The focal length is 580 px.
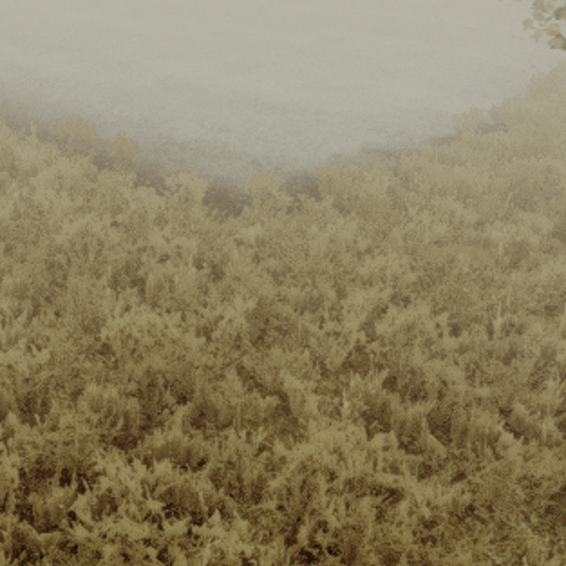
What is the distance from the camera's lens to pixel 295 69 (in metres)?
14.3

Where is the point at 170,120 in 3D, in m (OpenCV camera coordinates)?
(-2.02, -2.95, 10.05)

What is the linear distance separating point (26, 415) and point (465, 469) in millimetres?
3245

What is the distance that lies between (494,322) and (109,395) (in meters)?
3.37

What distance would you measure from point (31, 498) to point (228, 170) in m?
5.79

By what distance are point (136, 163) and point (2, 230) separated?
295 cm

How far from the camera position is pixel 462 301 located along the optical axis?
5874 mm

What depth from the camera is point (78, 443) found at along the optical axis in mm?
3620

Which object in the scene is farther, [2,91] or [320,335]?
[2,91]

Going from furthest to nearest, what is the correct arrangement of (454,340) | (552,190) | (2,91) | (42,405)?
(2,91) > (552,190) > (454,340) > (42,405)

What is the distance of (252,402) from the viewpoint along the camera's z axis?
4.64 m

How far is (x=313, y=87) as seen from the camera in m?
13.0

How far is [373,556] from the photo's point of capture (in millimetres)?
3721

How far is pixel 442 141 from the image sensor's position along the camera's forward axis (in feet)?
33.9

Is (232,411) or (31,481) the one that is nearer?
(31,481)

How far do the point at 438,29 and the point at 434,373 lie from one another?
1891cm

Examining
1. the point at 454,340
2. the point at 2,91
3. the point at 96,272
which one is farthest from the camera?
the point at 2,91

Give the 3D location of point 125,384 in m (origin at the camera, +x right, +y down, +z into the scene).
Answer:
(-1.22, 0.77, 4.49)

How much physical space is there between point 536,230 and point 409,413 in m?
3.73

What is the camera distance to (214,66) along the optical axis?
1381 centimetres

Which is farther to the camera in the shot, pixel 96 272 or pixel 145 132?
pixel 145 132

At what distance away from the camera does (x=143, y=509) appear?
3.63m

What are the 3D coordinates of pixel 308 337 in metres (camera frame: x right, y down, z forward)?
(0.18, 0.44, 5.31)
